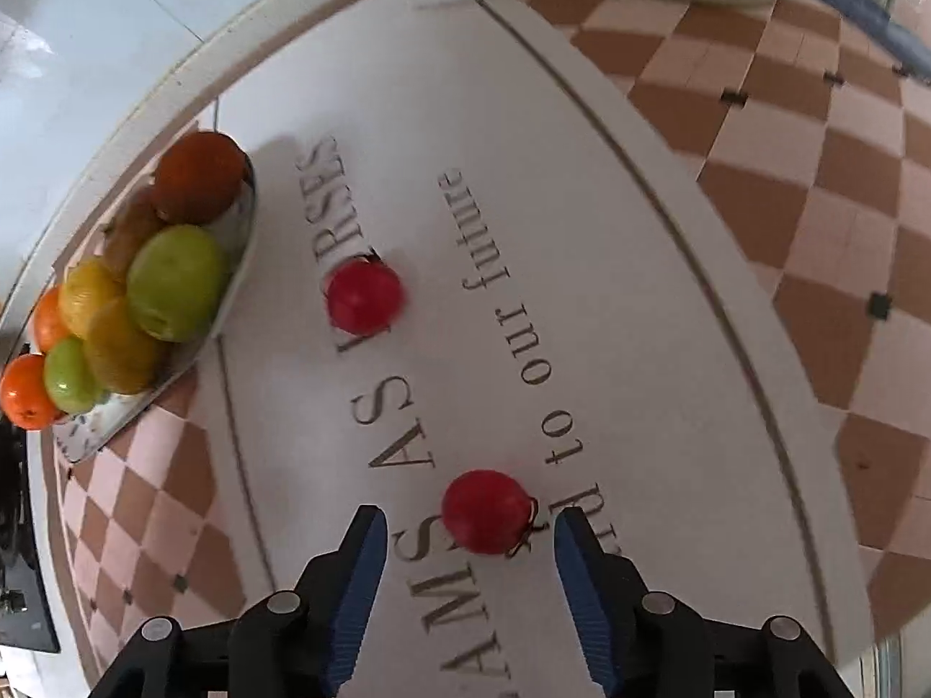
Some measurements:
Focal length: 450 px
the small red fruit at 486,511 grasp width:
3.1 centimetres
